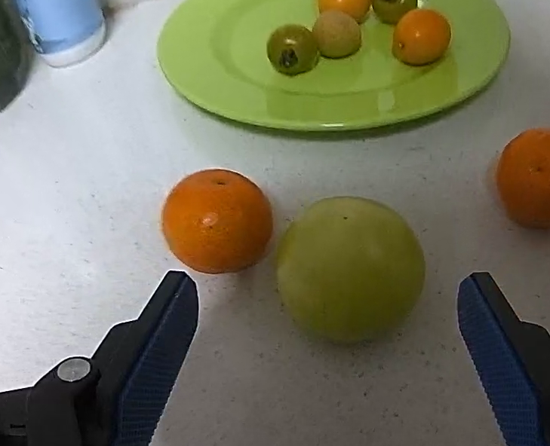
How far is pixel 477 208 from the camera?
186mm

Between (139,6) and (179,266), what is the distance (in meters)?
0.270

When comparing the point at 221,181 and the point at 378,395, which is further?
the point at 221,181

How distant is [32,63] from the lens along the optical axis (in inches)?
12.62

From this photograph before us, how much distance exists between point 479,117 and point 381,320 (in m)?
0.138

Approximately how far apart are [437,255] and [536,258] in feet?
0.138

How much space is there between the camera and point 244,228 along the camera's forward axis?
16.3cm

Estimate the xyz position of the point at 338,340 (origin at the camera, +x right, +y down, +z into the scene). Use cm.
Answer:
(2.0, 3.8, 14.6)

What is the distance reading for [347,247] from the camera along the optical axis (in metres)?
0.136

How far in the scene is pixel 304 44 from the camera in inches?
9.33

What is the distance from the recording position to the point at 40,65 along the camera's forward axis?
318 millimetres

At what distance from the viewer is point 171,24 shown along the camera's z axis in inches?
11.04

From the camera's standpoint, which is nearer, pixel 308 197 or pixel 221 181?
pixel 221 181

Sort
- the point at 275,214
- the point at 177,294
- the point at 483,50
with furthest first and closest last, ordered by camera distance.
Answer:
the point at 483,50 > the point at 275,214 > the point at 177,294

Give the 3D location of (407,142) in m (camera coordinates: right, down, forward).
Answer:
(0.064, -0.039, 0.216)

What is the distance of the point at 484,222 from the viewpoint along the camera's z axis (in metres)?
0.181

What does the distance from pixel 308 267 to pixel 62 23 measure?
0.852 feet

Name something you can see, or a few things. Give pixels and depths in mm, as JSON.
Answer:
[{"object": "orange", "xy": [218, 222], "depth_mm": 161}, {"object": "green plate", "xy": [213, 70], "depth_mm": 249}]
